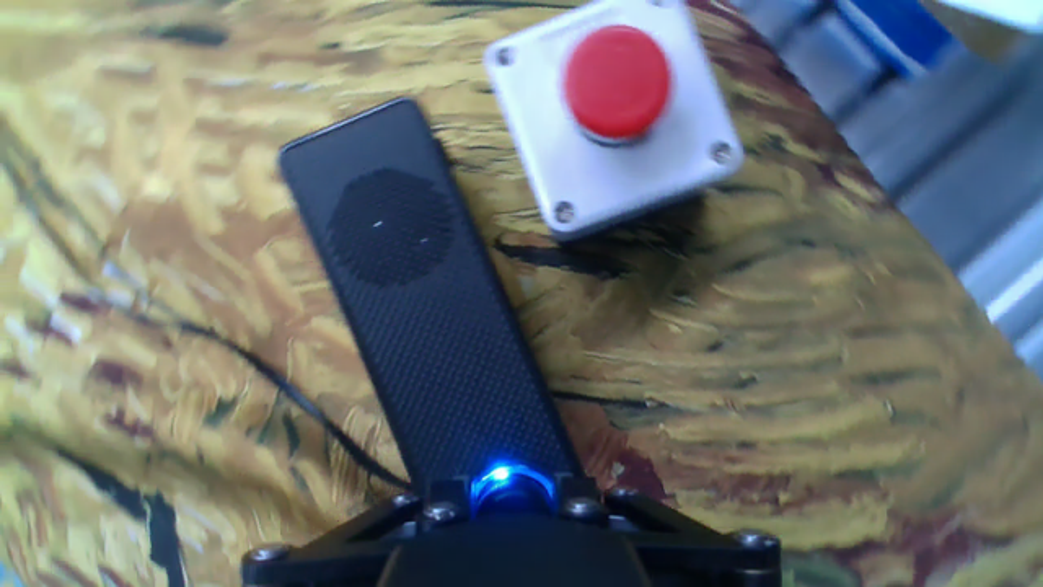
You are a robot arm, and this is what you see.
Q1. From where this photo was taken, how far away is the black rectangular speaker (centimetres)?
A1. 26.6 cm or so.

